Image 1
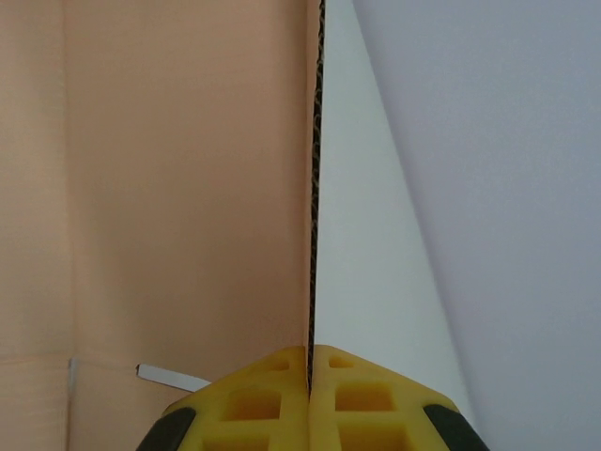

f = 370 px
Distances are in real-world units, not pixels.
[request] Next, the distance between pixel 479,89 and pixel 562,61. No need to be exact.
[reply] About 74 mm.
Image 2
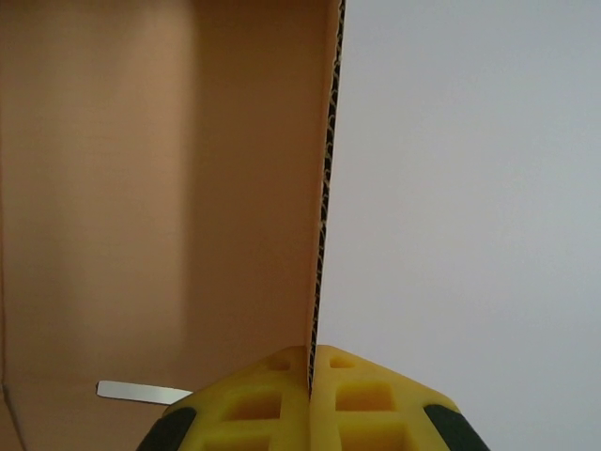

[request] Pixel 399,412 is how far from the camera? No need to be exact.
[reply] About 61 mm.
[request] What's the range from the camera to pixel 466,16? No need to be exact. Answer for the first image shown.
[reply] About 379 mm.
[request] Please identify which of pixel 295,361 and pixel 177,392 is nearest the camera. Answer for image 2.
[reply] Pixel 295,361.
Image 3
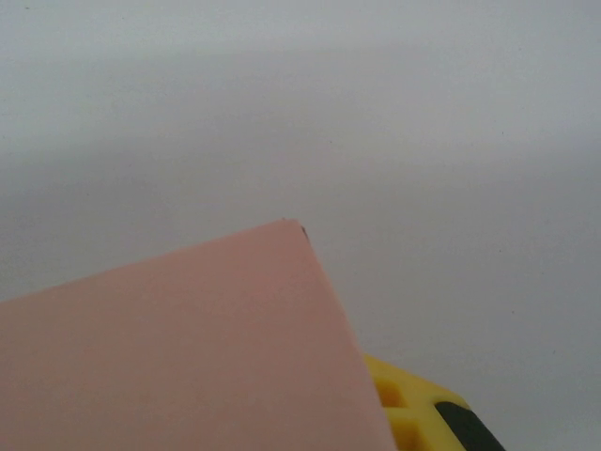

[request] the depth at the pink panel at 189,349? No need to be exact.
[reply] About 57 mm.
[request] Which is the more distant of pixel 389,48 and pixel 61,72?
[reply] Pixel 389,48.
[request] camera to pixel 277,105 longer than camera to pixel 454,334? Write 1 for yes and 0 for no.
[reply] 1
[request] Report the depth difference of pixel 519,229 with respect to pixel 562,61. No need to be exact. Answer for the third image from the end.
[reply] About 55 mm.
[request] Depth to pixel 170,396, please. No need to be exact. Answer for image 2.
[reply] About 125 mm.
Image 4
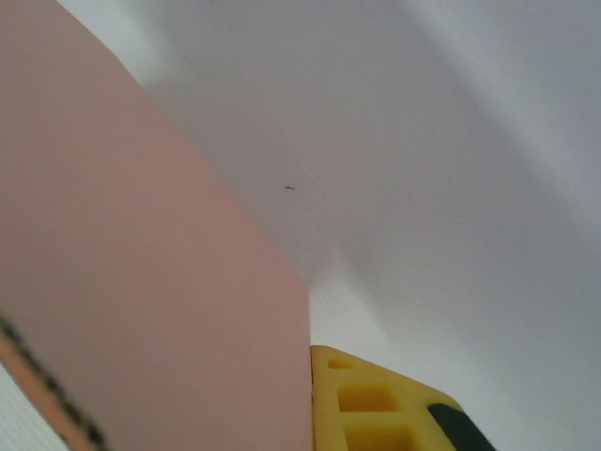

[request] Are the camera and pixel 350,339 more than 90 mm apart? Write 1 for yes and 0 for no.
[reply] 1
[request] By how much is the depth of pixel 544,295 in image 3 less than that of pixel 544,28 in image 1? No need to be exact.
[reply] 191 mm.
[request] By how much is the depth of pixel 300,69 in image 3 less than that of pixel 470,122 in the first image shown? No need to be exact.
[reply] 218 mm.
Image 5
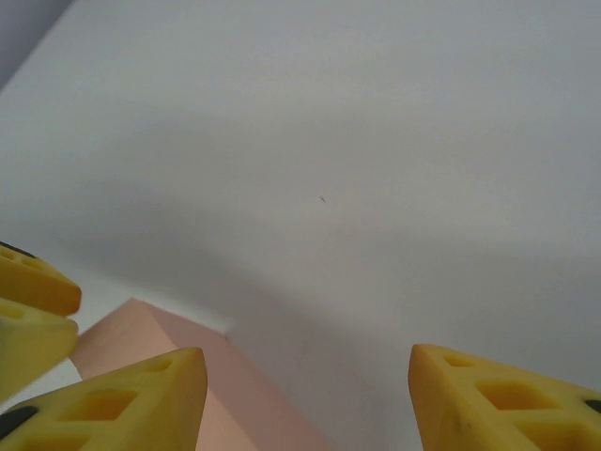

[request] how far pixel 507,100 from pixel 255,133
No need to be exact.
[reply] About 228 mm.
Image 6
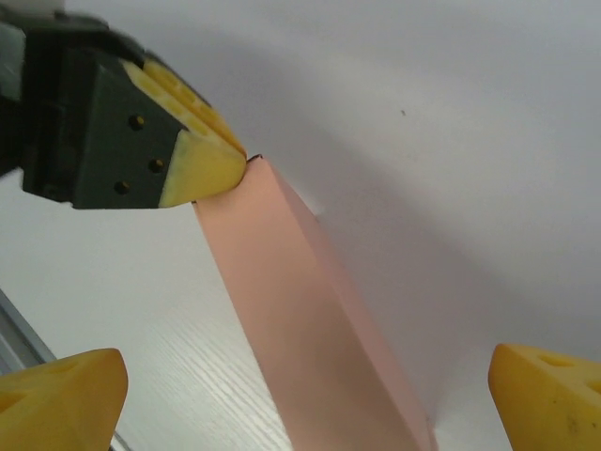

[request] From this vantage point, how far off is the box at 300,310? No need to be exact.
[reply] About 145 mm.
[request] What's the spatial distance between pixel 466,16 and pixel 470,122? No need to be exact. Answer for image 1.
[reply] About 108 mm.
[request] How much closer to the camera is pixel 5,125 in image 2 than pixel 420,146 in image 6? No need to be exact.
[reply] 149 mm.
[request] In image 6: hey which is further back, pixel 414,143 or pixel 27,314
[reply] Pixel 27,314.
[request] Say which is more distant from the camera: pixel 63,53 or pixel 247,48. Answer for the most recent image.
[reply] Pixel 247,48.
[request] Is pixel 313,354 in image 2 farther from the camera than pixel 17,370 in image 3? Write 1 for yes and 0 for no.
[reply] 1
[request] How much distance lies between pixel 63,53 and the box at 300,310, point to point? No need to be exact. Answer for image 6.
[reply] About 118 mm.
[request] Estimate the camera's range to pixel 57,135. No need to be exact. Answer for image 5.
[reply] About 465 mm.
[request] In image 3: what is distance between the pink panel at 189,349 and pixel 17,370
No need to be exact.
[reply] About 25 mm.
